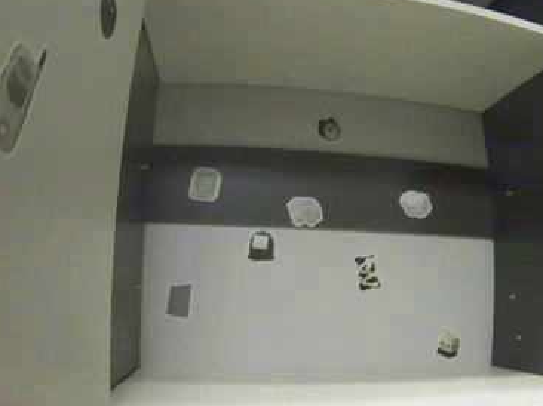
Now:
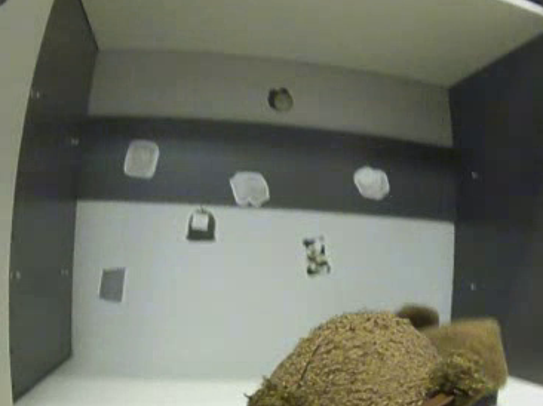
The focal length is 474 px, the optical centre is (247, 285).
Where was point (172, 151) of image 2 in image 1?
[233, 177]
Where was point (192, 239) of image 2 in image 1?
[253, 258]
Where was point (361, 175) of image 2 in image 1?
[405, 197]
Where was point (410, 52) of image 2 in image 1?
[443, 81]
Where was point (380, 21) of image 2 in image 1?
[416, 53]
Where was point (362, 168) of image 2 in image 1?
[406, 190]
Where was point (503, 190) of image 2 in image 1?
[535, 204]
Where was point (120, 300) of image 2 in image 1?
[187, 314]
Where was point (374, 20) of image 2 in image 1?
[411, 52]
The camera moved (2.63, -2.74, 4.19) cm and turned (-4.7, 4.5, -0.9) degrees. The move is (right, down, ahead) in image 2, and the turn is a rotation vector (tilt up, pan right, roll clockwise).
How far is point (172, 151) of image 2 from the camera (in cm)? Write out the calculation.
Same point in image 1: (233, 177)
Lens distortion: too large to triangulate
Depth ≈ 51.8 cm
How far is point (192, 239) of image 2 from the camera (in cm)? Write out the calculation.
Same point in image 1: (253, 258)
Lens distortion: too large to triangulate
Depth ≈ 53.1 cm
